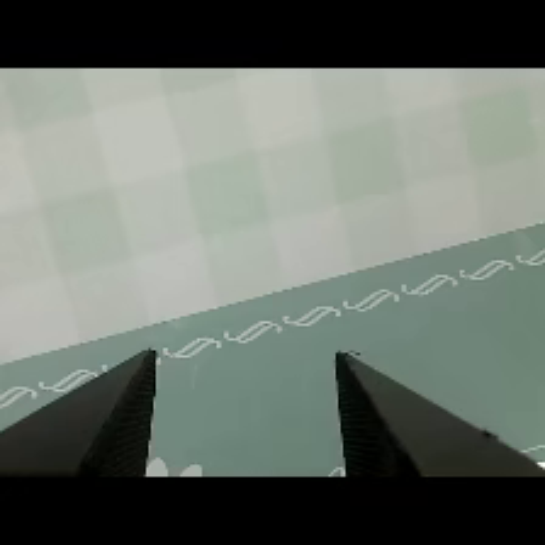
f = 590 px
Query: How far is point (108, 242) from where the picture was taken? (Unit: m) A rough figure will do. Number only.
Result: 0.31
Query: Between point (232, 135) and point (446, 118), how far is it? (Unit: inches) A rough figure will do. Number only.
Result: 5
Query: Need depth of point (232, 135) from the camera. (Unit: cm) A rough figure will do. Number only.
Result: 31
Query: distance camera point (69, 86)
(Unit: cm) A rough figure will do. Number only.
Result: 30
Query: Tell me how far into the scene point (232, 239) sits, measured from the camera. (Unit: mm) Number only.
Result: 317
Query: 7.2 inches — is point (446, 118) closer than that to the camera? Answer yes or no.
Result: No.
